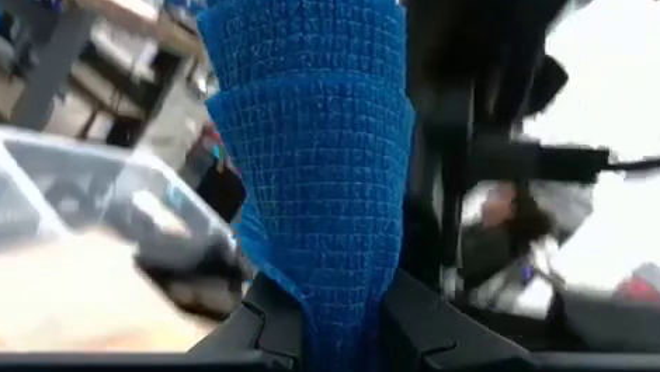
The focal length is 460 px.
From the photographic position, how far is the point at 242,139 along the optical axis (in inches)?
3.37

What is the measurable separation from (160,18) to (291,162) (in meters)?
1.74

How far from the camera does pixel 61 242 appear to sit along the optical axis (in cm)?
35.7

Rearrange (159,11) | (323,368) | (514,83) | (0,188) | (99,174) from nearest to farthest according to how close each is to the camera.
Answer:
(323,368) → (514,83) → (0,188) → (99,174) → (159,11)

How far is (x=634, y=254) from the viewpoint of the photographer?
11.918ft

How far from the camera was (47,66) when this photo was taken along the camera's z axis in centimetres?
127.4

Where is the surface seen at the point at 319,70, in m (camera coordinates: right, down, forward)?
(-0.002, -0.021, 0.083)

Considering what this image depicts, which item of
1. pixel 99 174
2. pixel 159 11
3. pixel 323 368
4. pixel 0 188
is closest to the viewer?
pixel 323 368

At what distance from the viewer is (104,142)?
1813 millimetres

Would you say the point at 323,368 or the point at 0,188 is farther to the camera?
the point at 0,188

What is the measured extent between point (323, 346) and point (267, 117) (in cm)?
4.2

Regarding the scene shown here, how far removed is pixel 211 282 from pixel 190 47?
5.727ft

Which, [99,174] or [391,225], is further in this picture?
[99,174]

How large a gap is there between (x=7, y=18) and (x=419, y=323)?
9.212 ft

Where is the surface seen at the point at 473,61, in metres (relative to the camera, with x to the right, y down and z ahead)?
(0.050, -0.044, 0.166)

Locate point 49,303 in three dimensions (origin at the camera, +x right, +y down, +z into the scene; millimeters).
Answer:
(-250, 106, 383)

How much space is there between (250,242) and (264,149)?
1.9 cm

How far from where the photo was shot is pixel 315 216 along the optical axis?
8.2 cm

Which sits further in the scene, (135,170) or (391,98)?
(135,170)

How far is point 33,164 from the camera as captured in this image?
18.44 inches

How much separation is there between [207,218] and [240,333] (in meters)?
0.61

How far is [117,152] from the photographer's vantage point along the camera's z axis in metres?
0.57

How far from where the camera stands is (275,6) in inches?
3.19
